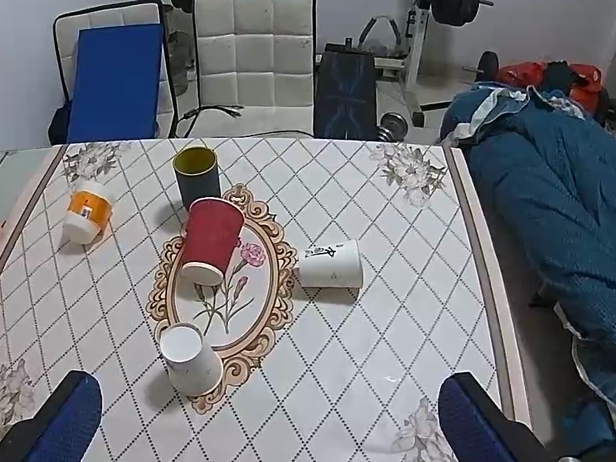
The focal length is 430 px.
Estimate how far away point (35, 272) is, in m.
0.67
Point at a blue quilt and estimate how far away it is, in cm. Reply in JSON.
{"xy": [600, 263], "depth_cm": 101.5}
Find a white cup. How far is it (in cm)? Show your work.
Pixel: (191, 361)
Opposite edges: (166, 367), (214, 351)
Span in pixels = sqrt((214 - 166)^2 + (367 - 351)^2) = 51 px
True span ≈ 6.3 cm
Depth = focal length * true span / span in pixels = 430 * 6.3 / 51 = 53.1 cm
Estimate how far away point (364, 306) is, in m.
0.63
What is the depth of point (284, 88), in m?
1.34
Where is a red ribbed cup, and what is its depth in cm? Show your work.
Pixel: (210, 240)
Opposite edges: (184, 236), (237, 247)
Span in pixels = sqrt((237 - 184)^2 + (247 - 236)^2) = 54 px
True span ≈ 7.9 cm
Depth = focal length * true span / span in pixels = 430 * 7.9 / 54 = 62.9 cm
